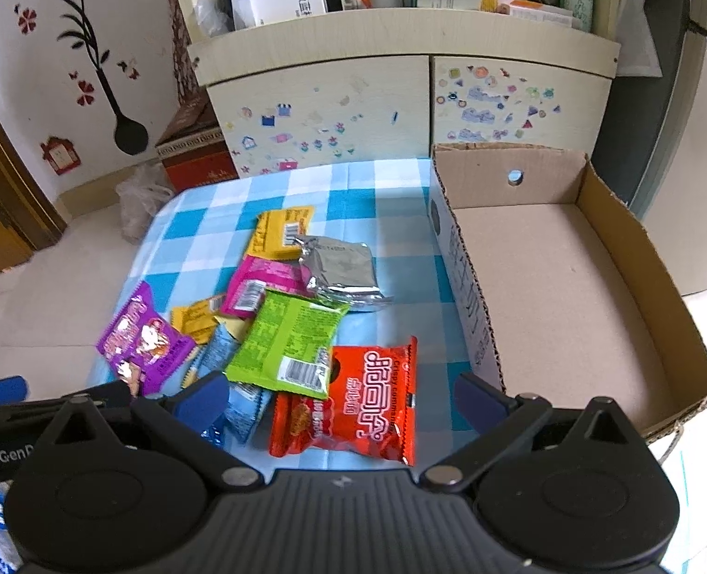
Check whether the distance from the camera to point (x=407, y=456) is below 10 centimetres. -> no
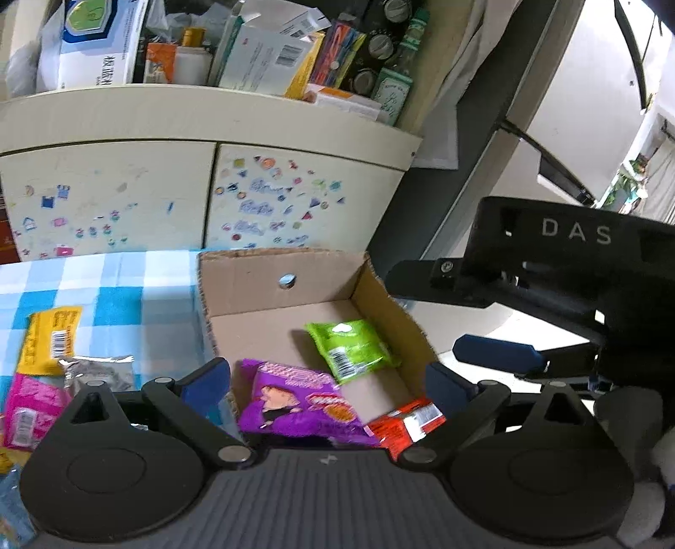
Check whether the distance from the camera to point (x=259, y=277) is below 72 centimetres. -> yes
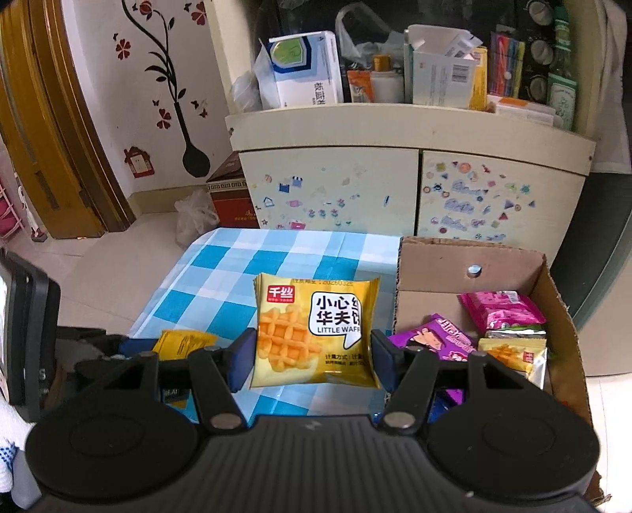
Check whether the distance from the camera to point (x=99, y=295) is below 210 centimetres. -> yes
